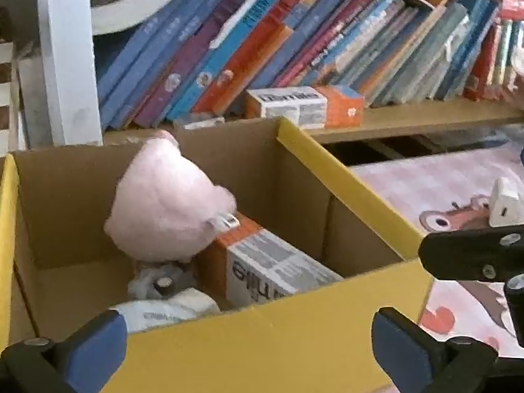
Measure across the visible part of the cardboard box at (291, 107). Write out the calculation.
Actual span ~ 15.5 cm
Endpoints: (245, 109), (364, 106)
Apparent span = sqrt((364 - 245)**2 + (109 - 106)**2) = 119 px
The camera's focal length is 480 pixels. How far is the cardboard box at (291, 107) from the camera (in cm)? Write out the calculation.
Distance = focal length * actual span / apparent span = 480 * 15.5 / 119 = 62.5 cm
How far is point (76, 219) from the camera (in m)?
0.38
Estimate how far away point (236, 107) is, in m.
0.60
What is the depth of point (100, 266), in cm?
40.7
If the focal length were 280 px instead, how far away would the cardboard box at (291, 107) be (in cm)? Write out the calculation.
Distance = focal length * actual span / apparent span = 280 * 15.5 / 119 = 36.5 cm
